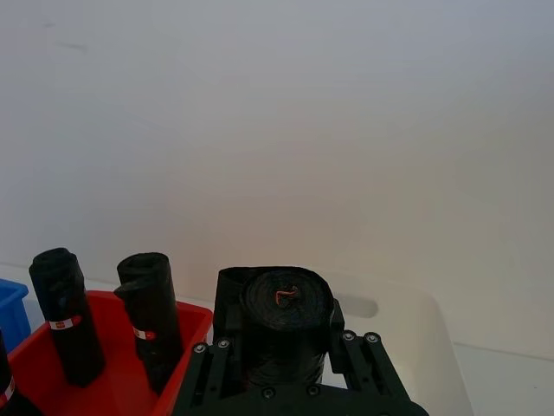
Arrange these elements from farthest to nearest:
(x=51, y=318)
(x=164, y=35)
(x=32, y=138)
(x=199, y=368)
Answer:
(x=32, y=138) > (x=164, y=35) > (x=51, y=318) > (x=199, y=368)

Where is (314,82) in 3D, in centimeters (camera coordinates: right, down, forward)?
(4.2, -13.5, 36.7)

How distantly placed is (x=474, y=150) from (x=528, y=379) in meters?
0.293

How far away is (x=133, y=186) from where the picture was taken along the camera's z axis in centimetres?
47.2

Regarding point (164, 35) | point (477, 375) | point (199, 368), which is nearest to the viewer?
point (199, 368)

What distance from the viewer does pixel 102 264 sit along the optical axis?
54.7 centimetres

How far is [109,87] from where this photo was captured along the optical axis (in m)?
0.420

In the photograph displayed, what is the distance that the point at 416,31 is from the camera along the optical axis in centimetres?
32.7

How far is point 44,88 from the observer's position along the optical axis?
440 mm

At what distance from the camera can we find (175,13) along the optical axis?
369 millimetres

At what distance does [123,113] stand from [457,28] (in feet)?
1.263

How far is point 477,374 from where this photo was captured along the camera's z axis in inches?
16.48

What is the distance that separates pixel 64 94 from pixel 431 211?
0.481 metres

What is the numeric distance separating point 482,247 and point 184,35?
16.52 inches

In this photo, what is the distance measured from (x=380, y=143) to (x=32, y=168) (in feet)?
1.601

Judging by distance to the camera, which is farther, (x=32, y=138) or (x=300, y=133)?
(x=32, y=138)

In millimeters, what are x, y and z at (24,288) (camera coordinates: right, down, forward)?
(-316, 100, 425)

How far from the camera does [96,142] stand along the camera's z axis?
0.456m

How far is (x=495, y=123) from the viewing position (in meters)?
0.344

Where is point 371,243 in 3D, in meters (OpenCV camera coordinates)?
(0.120, 0.044, 0.428)

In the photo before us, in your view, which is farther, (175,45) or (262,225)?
(262,225)

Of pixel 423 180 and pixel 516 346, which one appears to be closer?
pixel 423 180

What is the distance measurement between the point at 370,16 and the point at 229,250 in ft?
1.078
